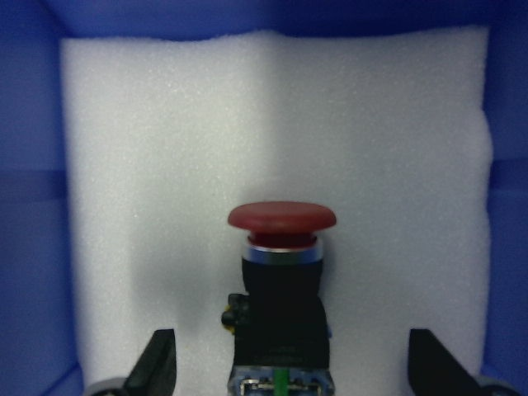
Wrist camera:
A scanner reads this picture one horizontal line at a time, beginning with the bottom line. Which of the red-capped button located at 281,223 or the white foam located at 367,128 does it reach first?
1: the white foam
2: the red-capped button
2: the red-capped button
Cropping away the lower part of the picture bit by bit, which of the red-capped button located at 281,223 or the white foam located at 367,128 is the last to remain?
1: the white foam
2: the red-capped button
1: the white foam
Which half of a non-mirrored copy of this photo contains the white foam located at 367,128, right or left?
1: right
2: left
1: right
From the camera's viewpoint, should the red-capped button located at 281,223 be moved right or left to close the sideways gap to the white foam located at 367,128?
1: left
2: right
2: right
